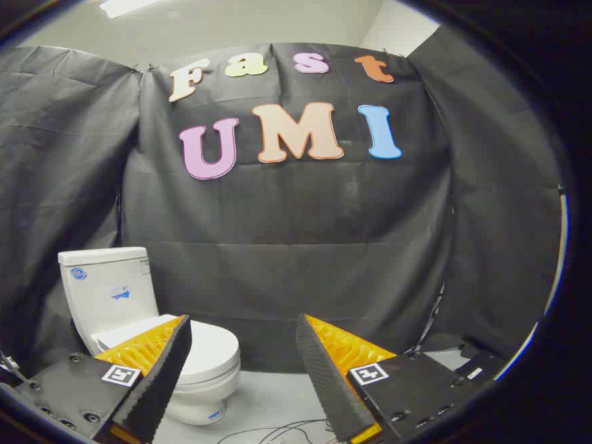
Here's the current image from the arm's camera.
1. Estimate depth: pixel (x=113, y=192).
30.4 in
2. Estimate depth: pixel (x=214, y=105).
32.9 in
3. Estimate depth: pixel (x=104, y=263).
19.1 in
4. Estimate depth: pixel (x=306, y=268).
33.7 in
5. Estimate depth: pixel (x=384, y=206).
33.2 in
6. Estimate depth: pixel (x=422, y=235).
33.1 in
